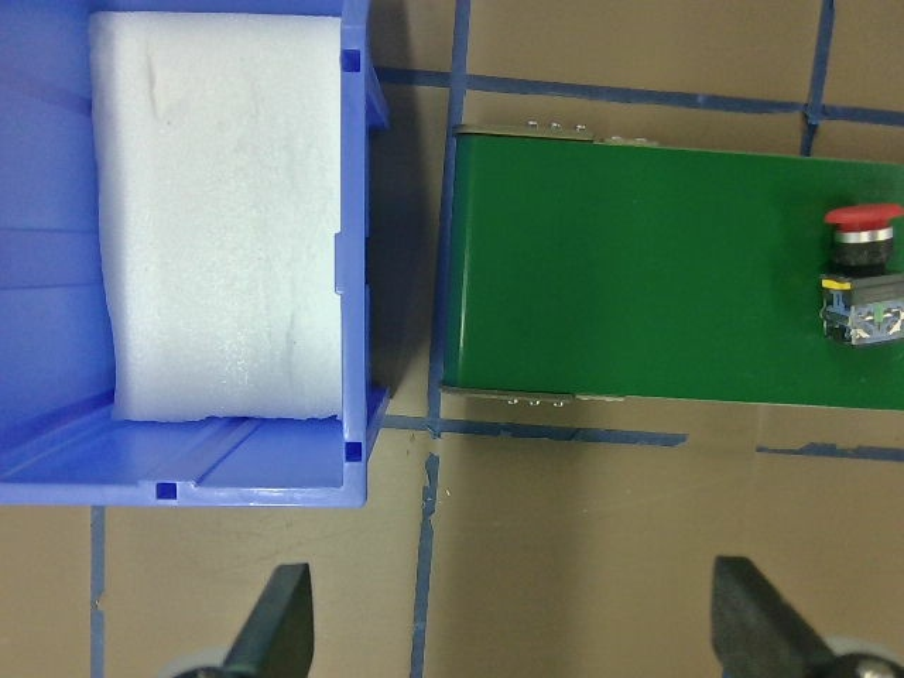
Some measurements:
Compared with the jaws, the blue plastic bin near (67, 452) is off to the left.
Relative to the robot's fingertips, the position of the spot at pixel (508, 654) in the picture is lower.
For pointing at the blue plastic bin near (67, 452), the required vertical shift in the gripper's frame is down.
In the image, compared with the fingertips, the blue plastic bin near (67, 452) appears higher.
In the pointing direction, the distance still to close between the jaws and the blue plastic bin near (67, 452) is 8.4 inches.
